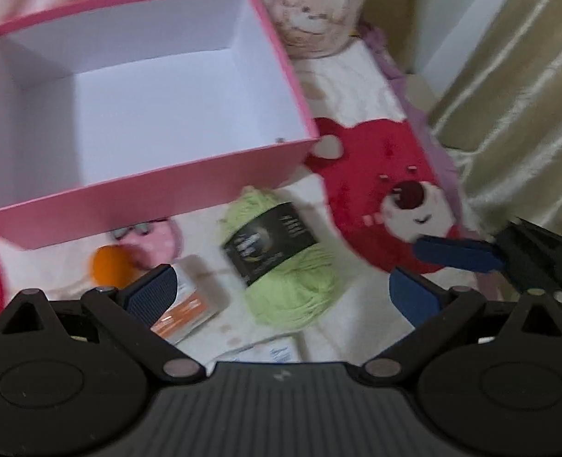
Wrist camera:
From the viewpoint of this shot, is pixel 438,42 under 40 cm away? no
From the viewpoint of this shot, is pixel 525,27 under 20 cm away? no
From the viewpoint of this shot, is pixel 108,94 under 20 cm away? no
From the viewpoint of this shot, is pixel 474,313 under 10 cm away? yes
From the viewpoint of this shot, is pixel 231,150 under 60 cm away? yes
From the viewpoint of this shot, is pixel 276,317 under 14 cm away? no
